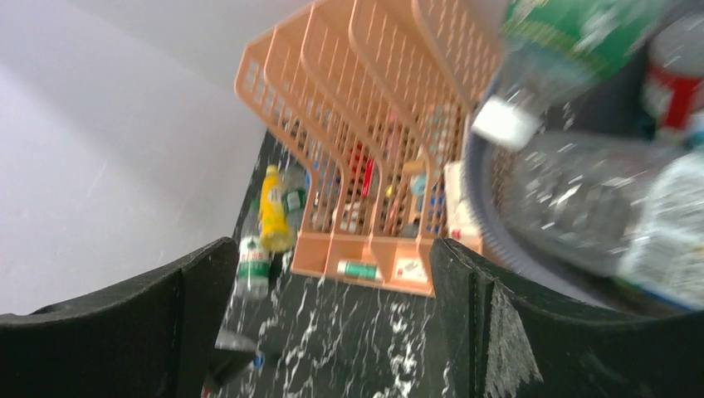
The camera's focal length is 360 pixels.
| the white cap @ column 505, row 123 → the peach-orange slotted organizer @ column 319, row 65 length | 318 mm |
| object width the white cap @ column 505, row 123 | 21 mm |
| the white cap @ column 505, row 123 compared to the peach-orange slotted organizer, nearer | the white cap |
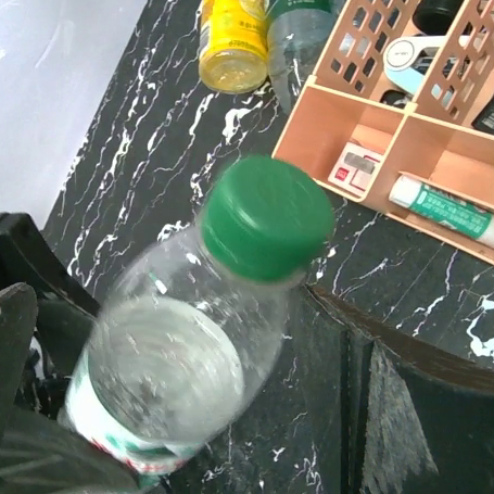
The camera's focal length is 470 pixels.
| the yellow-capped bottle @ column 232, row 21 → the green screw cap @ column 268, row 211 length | 391 mm |
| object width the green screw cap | 29 mm |
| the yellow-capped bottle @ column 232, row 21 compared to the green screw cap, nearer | the green screw cap |
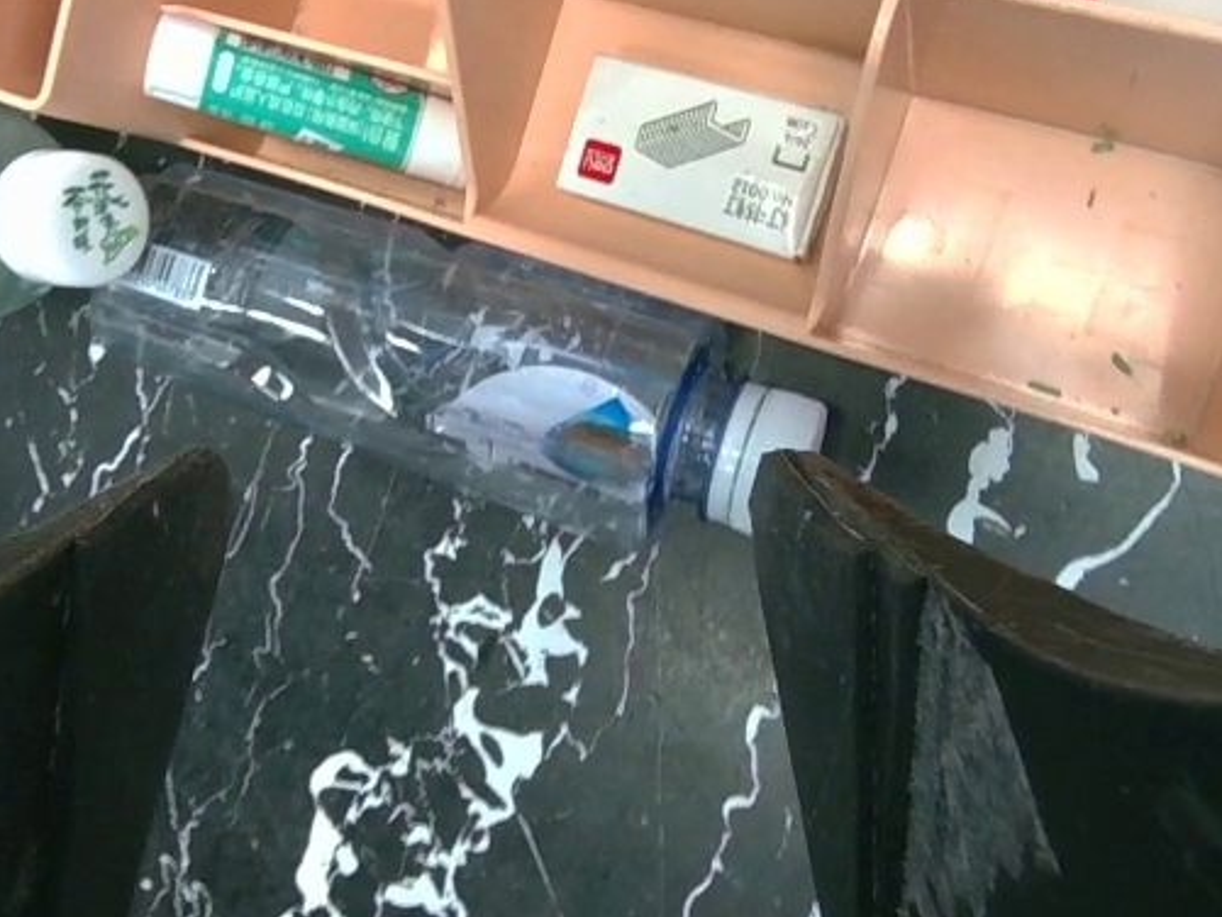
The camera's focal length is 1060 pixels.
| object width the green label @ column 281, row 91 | 19 mm |
